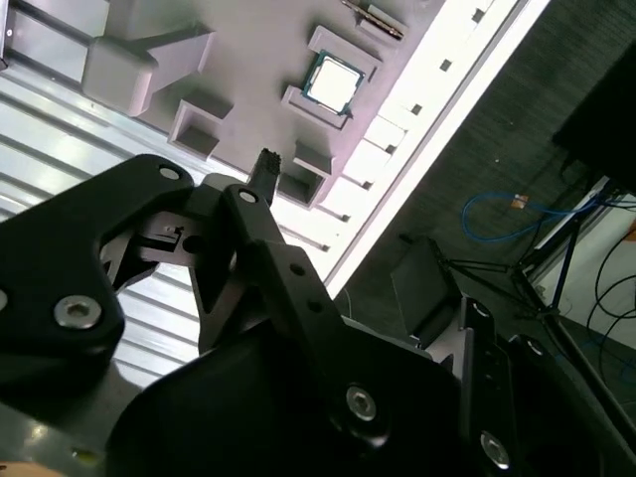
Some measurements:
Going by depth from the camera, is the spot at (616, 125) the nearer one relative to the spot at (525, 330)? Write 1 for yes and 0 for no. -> 1
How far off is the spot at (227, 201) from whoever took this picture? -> 109 mm
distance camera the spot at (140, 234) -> 100 mm
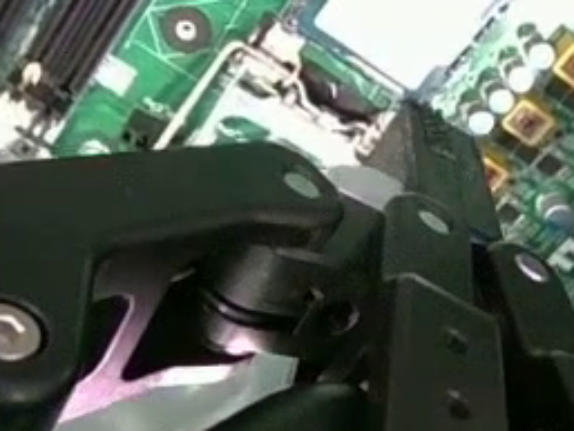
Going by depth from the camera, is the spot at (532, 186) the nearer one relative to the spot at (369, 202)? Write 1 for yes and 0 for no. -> 0
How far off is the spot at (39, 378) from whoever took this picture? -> 73 mm
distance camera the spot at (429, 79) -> 215 mm
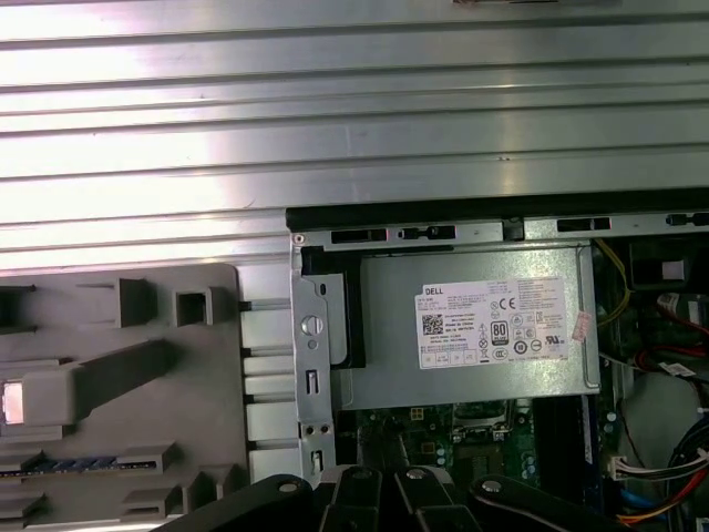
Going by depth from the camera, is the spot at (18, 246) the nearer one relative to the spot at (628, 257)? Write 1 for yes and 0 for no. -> 0
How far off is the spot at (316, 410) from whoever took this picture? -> 207 mm
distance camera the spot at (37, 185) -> 380 mm
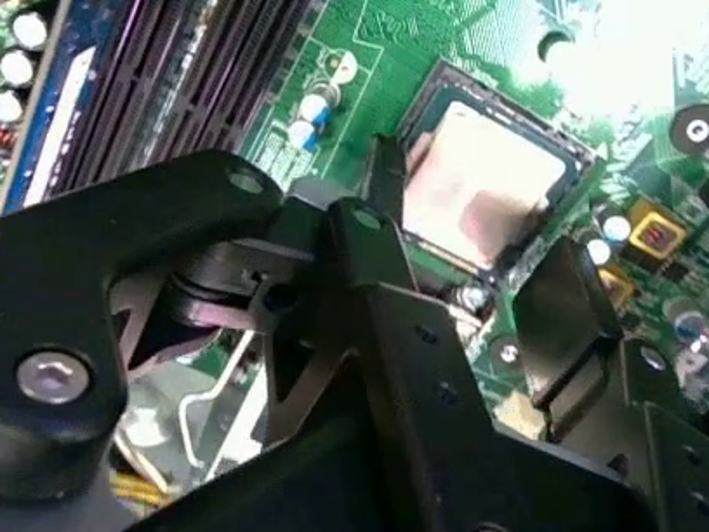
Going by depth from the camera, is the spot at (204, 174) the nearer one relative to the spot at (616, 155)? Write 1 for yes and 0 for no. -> 1
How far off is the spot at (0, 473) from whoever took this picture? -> 65 mm
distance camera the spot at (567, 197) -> 157 mm
